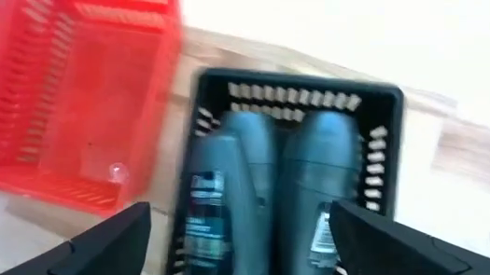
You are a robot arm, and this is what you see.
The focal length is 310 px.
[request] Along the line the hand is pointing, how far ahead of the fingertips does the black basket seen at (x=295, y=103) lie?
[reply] 89 mm
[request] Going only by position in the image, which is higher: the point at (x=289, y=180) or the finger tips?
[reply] the point at (x=289, y=180)
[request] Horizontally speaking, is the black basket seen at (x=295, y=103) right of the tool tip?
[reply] yes
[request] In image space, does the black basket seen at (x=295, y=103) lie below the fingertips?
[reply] no
